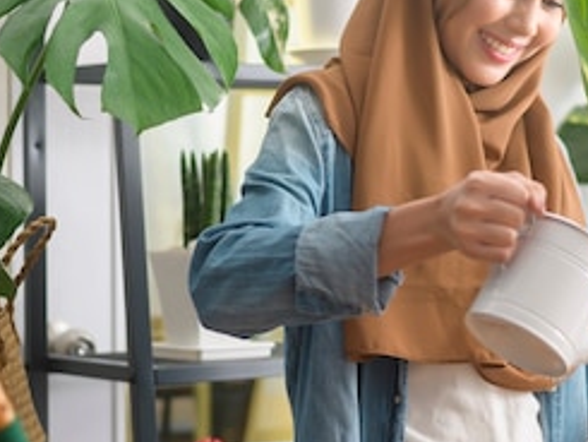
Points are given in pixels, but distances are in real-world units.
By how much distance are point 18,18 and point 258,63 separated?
30.7 inches

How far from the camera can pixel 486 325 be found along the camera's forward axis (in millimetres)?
1161

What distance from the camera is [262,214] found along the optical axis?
152 centimetres

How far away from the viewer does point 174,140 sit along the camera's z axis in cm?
278

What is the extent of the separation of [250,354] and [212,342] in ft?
0.20

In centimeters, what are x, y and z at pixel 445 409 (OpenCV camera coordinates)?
(15, 19, 165)

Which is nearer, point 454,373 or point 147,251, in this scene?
point 454,373

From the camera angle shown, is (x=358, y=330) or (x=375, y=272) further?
(x=358, y=330)

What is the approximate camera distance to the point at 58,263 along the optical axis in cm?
264

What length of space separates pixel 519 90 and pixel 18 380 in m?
0.71

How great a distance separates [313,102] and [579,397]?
41 cm

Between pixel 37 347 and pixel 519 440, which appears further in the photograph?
pixel 37 347

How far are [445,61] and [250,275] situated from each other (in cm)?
44

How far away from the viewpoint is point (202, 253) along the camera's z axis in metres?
1.50

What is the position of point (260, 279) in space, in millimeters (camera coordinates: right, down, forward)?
(-28, 49, 1410)

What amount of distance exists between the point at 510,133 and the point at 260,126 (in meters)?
1.12

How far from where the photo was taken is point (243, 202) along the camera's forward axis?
1539 mm

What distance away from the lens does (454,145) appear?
169 cm

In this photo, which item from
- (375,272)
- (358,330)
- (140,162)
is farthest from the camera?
(140,162)

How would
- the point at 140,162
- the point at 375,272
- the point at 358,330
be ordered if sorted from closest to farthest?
the point at 375,272
the point at 358,330
the point at 140,162

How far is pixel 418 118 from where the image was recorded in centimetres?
169

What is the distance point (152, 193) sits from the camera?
9.04ft

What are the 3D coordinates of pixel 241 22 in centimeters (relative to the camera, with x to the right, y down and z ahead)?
(-9, -32, 275)
